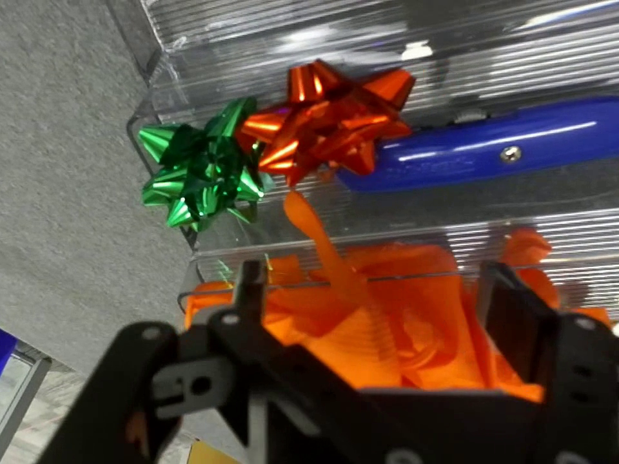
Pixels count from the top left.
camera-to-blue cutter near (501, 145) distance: 7.9 inches
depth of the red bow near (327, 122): 7.5 inches
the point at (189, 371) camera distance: 4.3 inches
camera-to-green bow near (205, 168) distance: 8.1 inches
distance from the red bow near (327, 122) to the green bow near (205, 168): 2.3 inches
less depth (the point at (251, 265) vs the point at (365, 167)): the point at (251, 265)
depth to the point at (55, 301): 16.2 inches
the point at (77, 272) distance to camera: 14.9 inches
